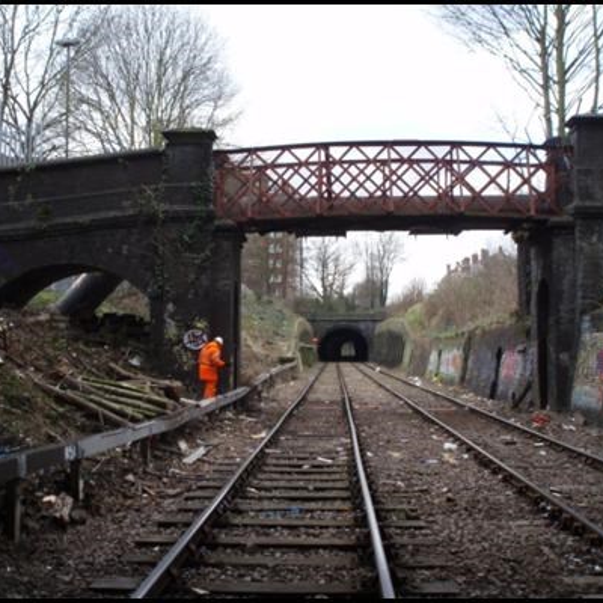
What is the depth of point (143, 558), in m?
6.109
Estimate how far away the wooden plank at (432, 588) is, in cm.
531.2
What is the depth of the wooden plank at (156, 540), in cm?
668.4
